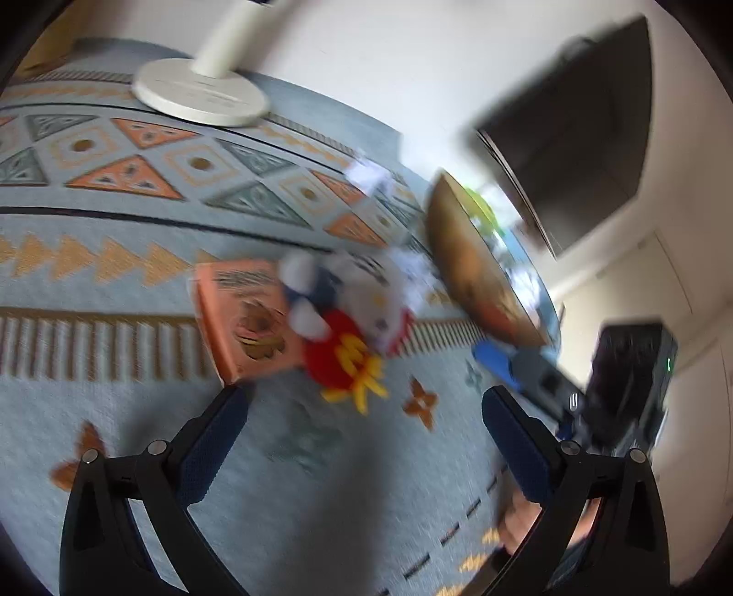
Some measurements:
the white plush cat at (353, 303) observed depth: 14 centimetres
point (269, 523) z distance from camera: 9 centimetres
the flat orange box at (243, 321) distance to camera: 11 centimetres
